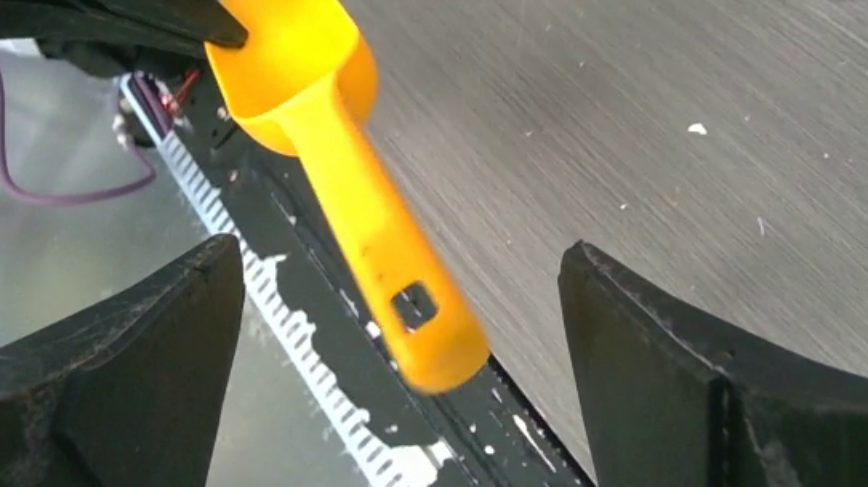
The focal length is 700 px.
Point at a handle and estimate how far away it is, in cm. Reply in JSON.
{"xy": [439, 350], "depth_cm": 17.4}
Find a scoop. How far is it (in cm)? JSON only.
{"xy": [297, 29], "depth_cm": 30.6}
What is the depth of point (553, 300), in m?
0.44
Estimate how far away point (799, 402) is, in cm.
5.8
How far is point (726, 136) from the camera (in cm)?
40.0
